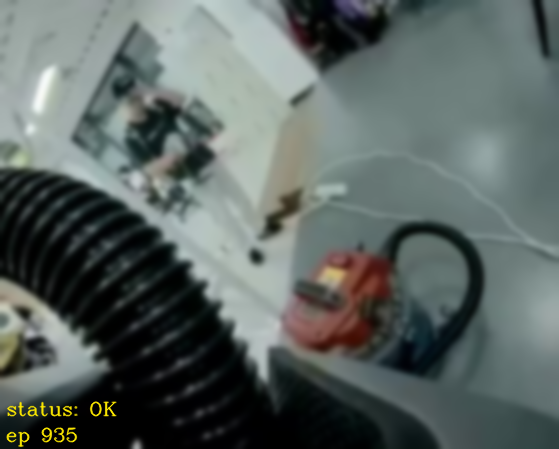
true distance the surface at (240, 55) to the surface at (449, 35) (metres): 2.33
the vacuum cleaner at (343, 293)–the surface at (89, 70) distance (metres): 5.40
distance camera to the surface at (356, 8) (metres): 2.63
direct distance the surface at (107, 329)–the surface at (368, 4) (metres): 3.68
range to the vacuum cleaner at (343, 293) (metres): 0.67
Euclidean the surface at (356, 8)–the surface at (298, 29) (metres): 0.74
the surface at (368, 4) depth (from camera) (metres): 2.70
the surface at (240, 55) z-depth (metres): 3.24
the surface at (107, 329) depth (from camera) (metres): 0.07
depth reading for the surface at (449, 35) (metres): 1.84
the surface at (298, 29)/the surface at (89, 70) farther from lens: surface at (89, 70)
